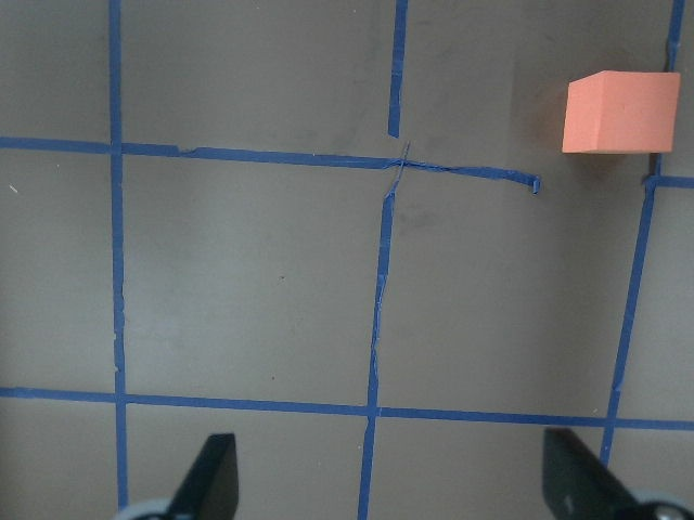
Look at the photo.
Distance the end effector must still advance to draw even with the orange block @ (620,113)? In metres, please. No need to be exact. Answer in a sentence.
Answer:
It's 0.24 metres.
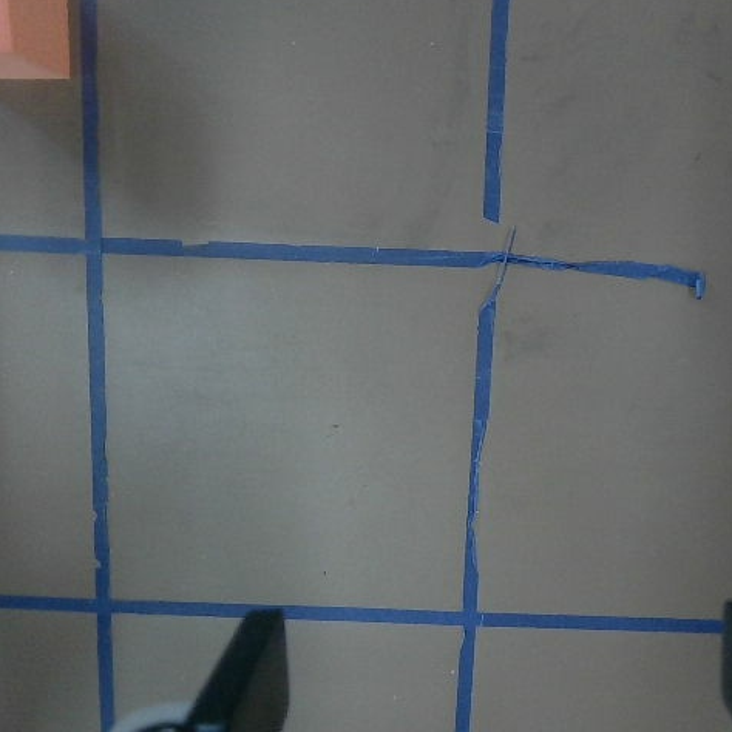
Distance the end effector must still advance to draw even with the orange block @ (5,33)? In metres, please. No need to be exact. Answer in a sentence.
Answer:
It's 0.22 metres.
